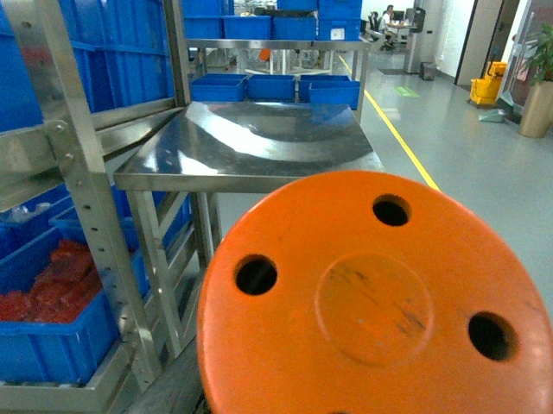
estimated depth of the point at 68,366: 73 cm
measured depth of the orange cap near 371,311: 7 cm
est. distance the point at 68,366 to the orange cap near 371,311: 87 cm
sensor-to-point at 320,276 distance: 7 cm
